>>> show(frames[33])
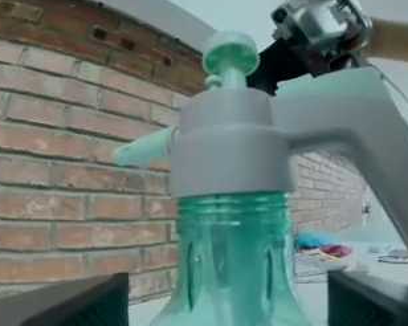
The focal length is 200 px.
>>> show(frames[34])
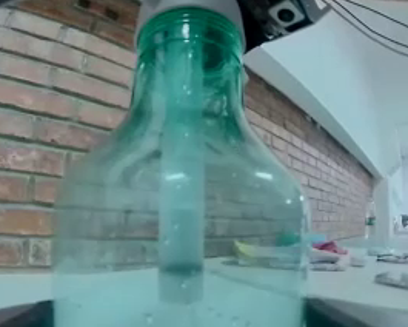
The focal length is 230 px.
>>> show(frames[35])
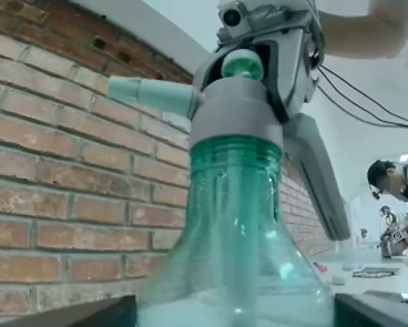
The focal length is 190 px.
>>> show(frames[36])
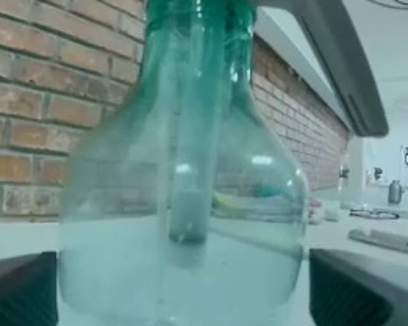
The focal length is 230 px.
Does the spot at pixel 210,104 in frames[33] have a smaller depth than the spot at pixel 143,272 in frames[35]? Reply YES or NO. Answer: YES.
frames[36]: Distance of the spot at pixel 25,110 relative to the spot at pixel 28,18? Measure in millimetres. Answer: 177 mm.
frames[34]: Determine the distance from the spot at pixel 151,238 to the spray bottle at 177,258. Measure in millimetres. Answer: 11 mm.
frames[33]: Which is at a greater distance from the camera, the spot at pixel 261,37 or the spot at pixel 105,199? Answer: The spot at pixel 261,37.
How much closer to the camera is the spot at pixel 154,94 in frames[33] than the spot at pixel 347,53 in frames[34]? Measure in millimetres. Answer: 1063 mm.
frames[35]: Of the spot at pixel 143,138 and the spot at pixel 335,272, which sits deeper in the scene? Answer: The spot at pixel 335,272.
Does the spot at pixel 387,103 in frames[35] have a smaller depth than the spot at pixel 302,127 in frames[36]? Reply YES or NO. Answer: NO.
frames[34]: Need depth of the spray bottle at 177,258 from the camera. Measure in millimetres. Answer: 75 mm.
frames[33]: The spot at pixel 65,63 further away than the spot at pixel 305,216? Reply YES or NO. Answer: NO.
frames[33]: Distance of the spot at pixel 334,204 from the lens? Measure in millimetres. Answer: 1244 mm.
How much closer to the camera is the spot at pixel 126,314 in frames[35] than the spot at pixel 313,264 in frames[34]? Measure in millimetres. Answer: 455 mm.
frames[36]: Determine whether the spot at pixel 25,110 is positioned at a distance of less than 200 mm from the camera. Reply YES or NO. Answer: NO.
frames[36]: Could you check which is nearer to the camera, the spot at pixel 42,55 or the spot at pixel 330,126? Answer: The spot at pixel 42,55.
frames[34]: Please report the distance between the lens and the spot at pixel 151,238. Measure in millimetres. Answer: 75 mm.
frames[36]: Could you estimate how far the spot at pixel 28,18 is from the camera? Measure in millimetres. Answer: 322 mm.
